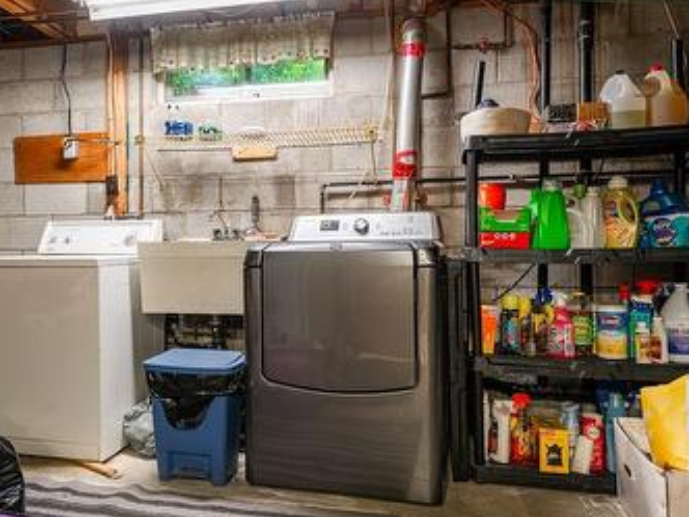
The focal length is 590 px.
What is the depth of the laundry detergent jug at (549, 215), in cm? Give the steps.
Opposite edges: (548, 179), (551, 250)
Actual size ≈ 28.6 cm
Size in pixels = √((551 - 548)² + (250 - 179)²) = 71 px
Depth = focal length × actual size / size in pixels = 590 × 28.6 / 71 = 237.7 cm
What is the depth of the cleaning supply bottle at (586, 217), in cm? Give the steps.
Opposite edges: (582, 186), (588, 249)
Actual size ≈ 25.6 cm
Size in pixels = √((588 - 582)² + (249 - 186)²) = 63 px
Depth = focal length × actual size / size in pixels = 590 × 25.6 / 63 = 239.7 cm
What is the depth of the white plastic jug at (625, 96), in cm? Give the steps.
Opposite edges: (622, 71), (622, 128)
Actual size ≈ 22.9 cm
Size in pixels = 128 - 71 = 57 px
Depth = focal length × actual size / size in pixels = 590 × 22.9 / 57 = 237.0 cm
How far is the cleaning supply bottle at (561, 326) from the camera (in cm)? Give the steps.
Opposite edges: (561, 294), (561, 358)
Actual size ≈ 25.9 cm
Size in pixels = 358 - 294 = 64 px
Depth = focal length × actual size / size in pixels = 590 × 25.9 / 64 = 238.8 cm
